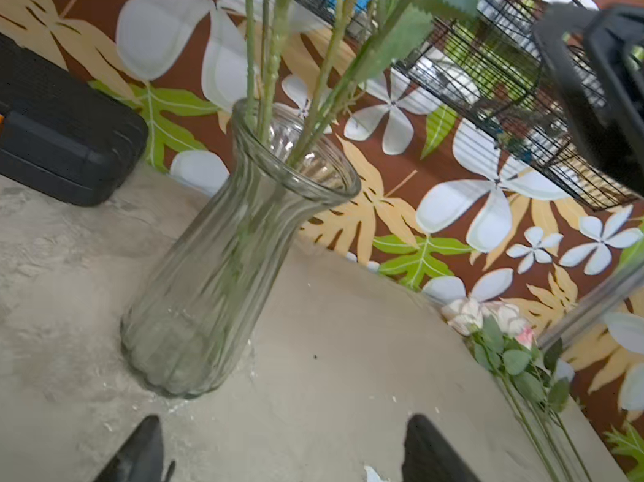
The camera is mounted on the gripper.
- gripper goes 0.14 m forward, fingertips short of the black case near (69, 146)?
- Yes
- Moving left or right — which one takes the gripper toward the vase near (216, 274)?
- Left
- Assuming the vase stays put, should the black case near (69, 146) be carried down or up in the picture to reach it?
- Down
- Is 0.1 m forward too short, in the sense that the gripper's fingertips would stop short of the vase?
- Yes
